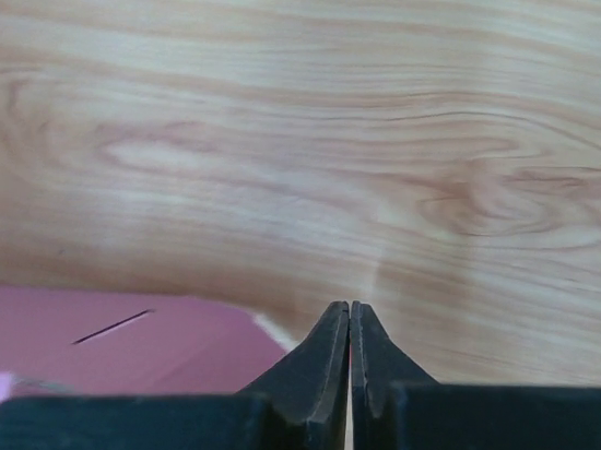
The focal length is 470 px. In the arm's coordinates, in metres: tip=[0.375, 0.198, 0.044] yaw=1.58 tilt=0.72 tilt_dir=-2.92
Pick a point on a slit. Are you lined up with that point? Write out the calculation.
Slit: at (117, 324)
Where the gripper would land, going straight down: (348, 294)
Offset right in the picture ~ -0.078 m
Offset up in the picture ~ -0.007 m
Picture right, in the arm's axes = (cos(yaw), sin(yaw)) = (cos(1.58), sin(1.58)) = (-0.009, 1.000)
Picture up, in the arm's axes = (-sin(yaw), cos(yaw)) = (-1.000, -0.009)
Move = offset right * picture right + offset up * picture up = -0.078 * (-0.009, 1.000) + (-0.007) * (-1.000, -0.009) = (0.008, -0.078) m
Target = tip + move = (0.375, 0.198) + (0.008, -0.078) = (0.383, 0.120) m
Distance to move = sqrt(0.008**2 + (-0.078)**2) = 0.078 m
Lined up (within 0.02 m)? 0.078 >= 0.02, so no
